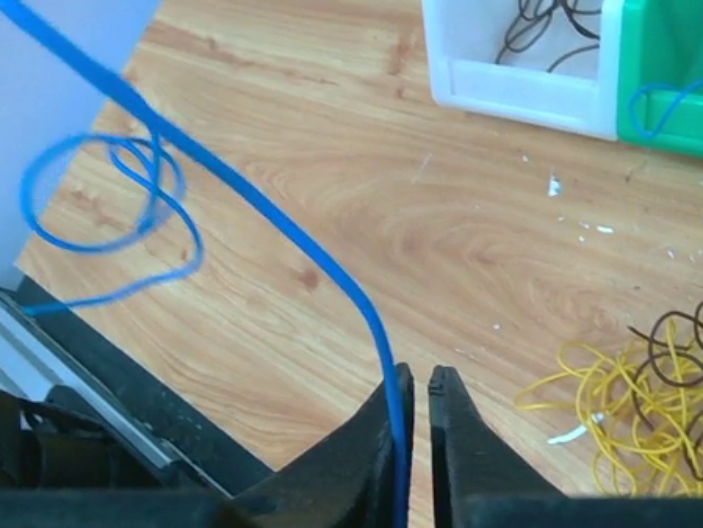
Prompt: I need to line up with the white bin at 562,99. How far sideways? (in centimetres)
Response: right by 6.3 centimetres

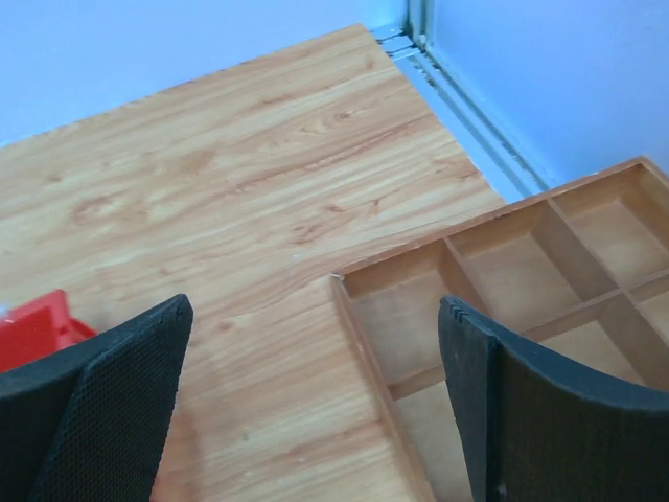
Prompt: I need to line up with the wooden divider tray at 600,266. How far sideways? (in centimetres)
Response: right by 18.6 centimetres

